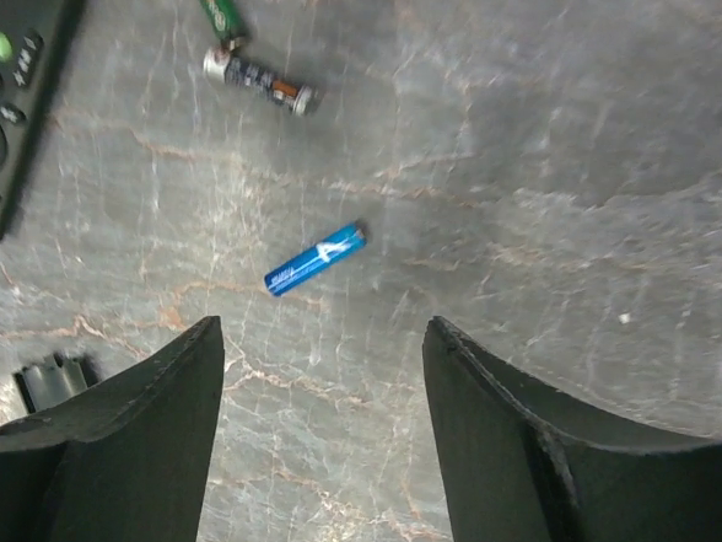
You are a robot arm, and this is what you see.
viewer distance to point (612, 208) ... 191 mm
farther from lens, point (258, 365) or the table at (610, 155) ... point (258, 365)
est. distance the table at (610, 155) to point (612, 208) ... 18 mm
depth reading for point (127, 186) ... 214 mm
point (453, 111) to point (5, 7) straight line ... 172 mm
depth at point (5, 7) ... 189 mm
